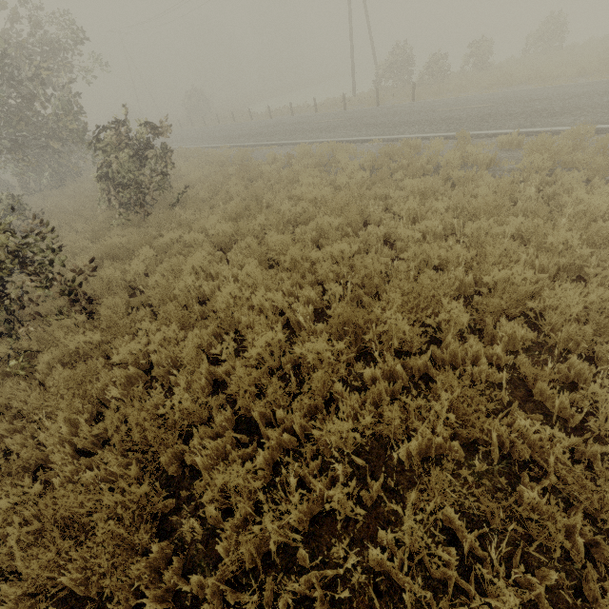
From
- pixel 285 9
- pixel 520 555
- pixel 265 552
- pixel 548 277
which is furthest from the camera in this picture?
pixel 285 9

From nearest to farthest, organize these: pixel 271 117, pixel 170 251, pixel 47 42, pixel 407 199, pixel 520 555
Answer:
pixel 520 555
pixel 407 199
pixel 170 251
pixel 47 42
pixel 271 117

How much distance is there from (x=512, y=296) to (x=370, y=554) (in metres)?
3.47

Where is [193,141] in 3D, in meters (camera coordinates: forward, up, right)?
(23.22, 12.44, -8.45)

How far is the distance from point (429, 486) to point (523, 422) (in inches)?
43.2

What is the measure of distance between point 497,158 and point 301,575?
10345mm

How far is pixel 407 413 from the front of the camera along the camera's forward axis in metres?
3.51

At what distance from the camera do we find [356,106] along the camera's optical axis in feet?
72.2

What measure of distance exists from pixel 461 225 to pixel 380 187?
310 centimetres

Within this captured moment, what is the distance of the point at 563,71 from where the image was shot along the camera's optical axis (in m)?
15.1

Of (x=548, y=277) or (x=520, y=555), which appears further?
(x=548, y=277)

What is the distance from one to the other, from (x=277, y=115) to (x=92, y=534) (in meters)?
30.5

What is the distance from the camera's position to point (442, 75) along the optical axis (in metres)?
20.6

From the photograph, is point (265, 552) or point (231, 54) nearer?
point (265, 552)

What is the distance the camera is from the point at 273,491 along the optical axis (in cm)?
315

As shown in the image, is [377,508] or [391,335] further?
[391,335]

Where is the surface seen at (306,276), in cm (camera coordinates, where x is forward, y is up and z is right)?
(557, 51, 4)

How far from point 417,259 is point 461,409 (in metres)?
3.00

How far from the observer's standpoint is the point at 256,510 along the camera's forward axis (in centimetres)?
305

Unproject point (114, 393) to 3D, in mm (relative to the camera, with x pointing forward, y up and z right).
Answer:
(4273, -1249, -2664)

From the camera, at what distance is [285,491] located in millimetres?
3129

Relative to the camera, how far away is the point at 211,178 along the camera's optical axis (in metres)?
12.9

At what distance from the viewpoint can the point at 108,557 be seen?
253 centimetres
